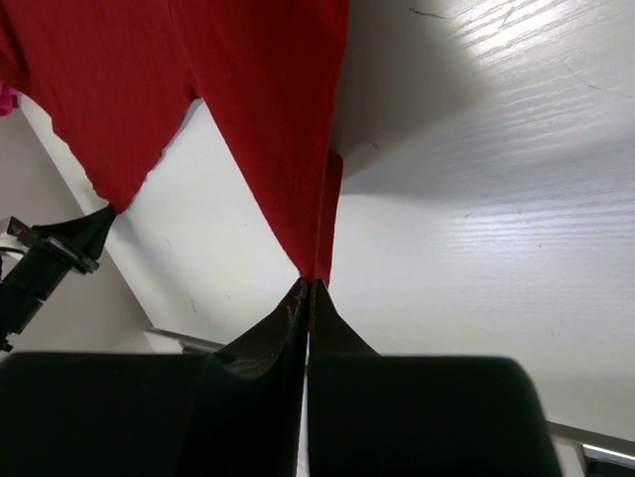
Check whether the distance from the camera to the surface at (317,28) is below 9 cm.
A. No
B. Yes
A. No
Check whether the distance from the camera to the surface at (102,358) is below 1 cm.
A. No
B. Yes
A. No
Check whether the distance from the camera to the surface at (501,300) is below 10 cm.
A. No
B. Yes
A. No
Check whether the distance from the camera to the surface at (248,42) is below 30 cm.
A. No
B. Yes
B. Yes
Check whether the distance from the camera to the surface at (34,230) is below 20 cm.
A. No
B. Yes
A. No
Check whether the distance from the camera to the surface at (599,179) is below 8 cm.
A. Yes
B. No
B. No
